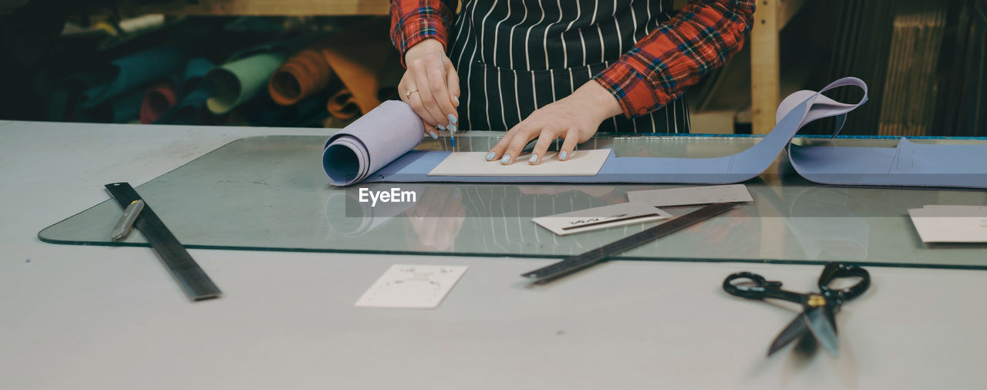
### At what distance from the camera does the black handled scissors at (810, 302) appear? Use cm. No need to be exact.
Around 101 centimetres.

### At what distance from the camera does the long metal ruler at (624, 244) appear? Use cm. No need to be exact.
Around 122 centimetres.

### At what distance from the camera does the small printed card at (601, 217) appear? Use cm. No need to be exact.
Around 130 centimetres.

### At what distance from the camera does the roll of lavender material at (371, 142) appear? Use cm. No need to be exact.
Around 154 centimetres.

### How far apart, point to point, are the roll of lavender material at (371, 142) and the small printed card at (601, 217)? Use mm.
I'd say 409 millimetres.

